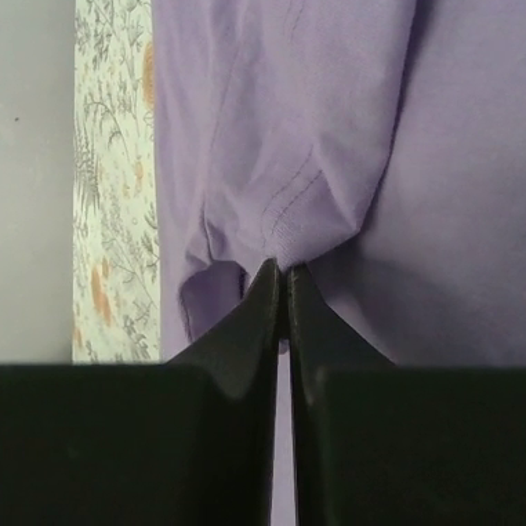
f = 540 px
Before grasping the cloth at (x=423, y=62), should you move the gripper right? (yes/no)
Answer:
yes
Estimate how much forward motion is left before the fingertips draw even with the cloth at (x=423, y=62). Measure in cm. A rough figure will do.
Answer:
approx. 2 cm
